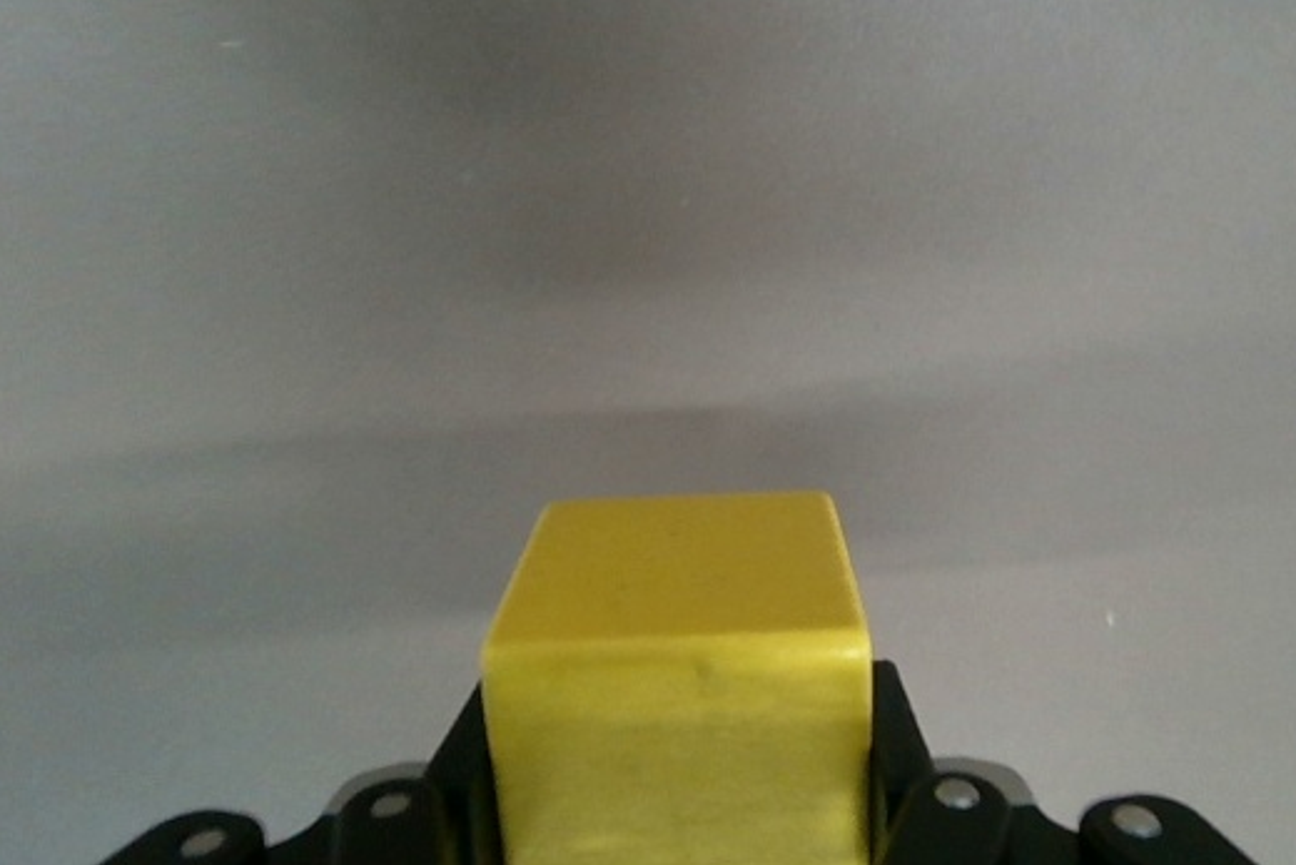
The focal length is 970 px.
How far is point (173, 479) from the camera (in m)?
0.21
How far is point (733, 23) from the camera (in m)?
0.18
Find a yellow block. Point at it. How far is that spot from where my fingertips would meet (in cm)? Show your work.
Where the fingertips would meet: at (693, 706), depth ≈ 16.4 cm
Yellow block: at (681, 649), depth ≈ 12.1 cm
Ahead = object depth − fingertip depth = 12.1 − 16.4 = -4.3 cm
Right of the fingertips ≈ 0.1 cm
Down from the fingertips ≈ -2.3 cm
Total distance = √(ahead² + right² + down²) = √((-4.3)² + 0.1² + (-2.3)²) = 4.9 cm
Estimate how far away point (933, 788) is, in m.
0.12
